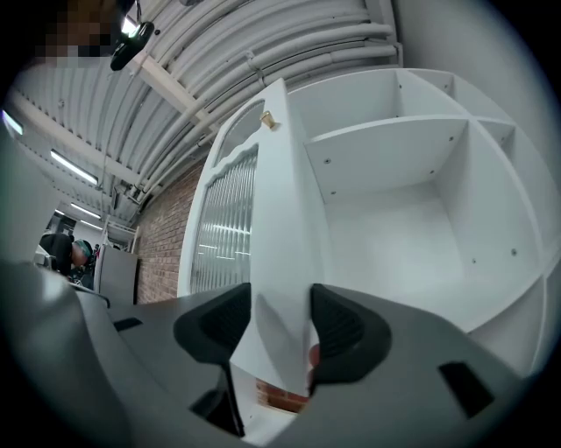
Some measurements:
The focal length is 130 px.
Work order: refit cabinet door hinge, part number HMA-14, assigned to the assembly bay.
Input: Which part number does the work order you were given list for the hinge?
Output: HMA-14
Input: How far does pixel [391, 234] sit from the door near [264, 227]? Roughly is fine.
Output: 36 centimetres
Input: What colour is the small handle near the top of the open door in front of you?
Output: Gold or brass
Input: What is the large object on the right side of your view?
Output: It is a white cabinet with open shelf compartments.
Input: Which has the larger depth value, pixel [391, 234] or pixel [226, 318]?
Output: pixel [391, 234]
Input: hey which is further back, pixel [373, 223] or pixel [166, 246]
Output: pixel [166, 246]
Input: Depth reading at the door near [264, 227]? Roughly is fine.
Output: 12 centimetres
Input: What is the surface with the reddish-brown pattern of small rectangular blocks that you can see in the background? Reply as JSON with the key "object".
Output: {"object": "brick wall"}
